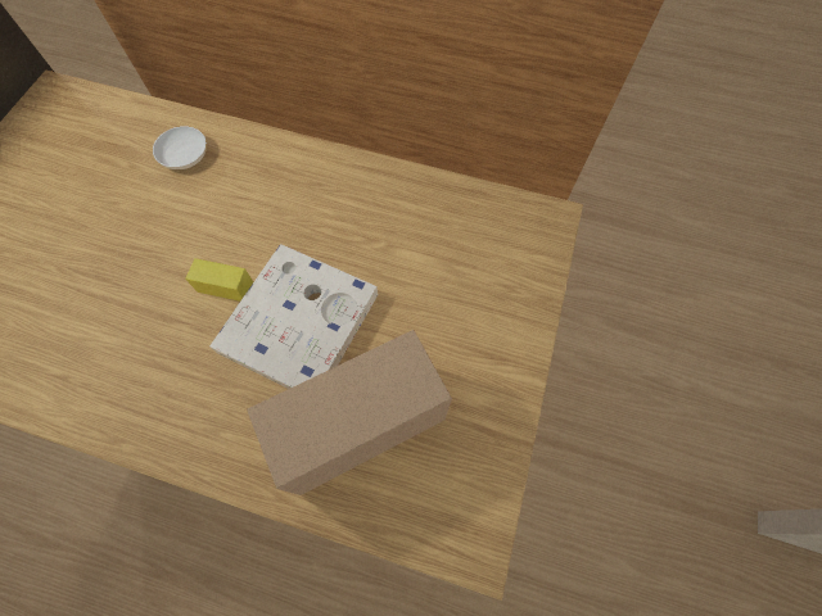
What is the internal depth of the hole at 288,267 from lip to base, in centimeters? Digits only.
1.1
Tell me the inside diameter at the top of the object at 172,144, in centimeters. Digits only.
8.1
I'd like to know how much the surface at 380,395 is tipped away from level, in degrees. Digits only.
0
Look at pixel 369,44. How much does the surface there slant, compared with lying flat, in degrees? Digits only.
90
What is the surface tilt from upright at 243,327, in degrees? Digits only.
90
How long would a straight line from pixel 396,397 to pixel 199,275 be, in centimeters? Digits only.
33.6
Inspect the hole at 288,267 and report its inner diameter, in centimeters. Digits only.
2.0
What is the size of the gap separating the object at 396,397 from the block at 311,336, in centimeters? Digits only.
0.7
